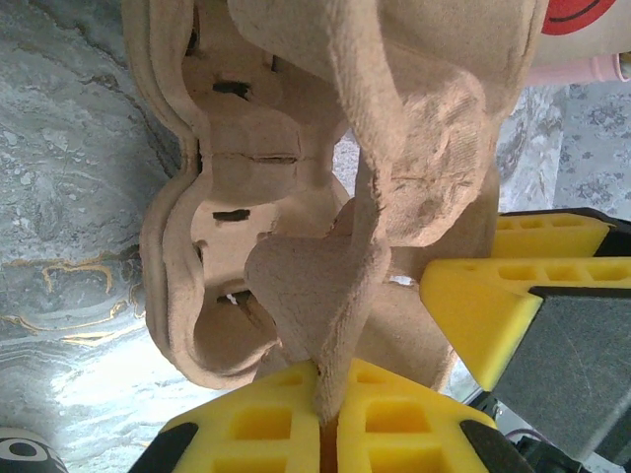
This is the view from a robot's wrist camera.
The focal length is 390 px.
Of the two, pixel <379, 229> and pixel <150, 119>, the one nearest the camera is pixel <379, 229>.
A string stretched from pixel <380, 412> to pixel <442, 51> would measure 8.5 centimeters.
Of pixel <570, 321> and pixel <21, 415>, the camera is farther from pixel <21, 415>.
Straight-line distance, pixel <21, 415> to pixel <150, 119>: 15.2 centimeters.
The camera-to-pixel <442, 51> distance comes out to 9.6 centimeters.
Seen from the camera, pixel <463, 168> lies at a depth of 8.7 centimeters.
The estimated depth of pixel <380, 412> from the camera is 7.0 centimeters.
